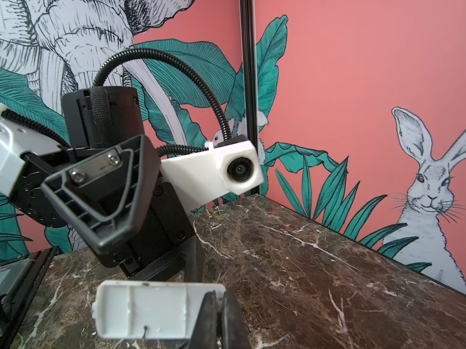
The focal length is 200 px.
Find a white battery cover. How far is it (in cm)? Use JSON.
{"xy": [145, 310], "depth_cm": 9.7}
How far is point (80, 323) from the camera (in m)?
0.374
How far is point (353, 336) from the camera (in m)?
0.303
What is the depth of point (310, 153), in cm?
61.4
